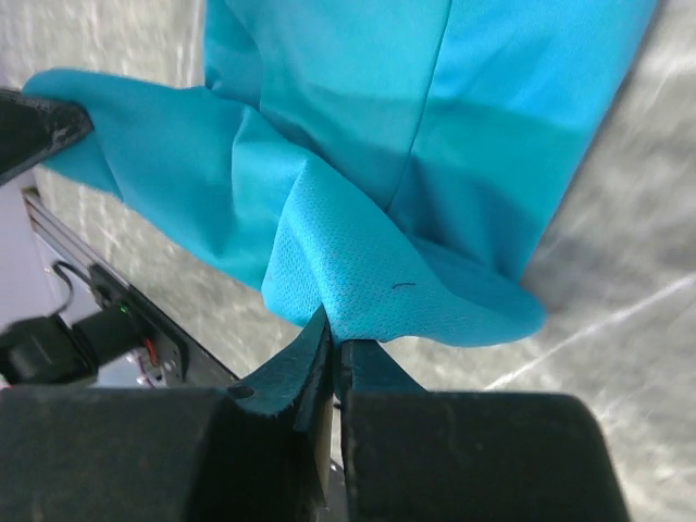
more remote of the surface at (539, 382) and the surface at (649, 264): the surface at (539, 382)
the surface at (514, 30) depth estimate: 0.16 meters
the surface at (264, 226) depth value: 0.19 meters
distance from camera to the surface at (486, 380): 0.24 meters
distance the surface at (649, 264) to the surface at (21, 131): 0.27 meters
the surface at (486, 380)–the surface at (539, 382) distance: 0.03 meters
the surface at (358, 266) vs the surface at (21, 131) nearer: the surface at (358, 266)
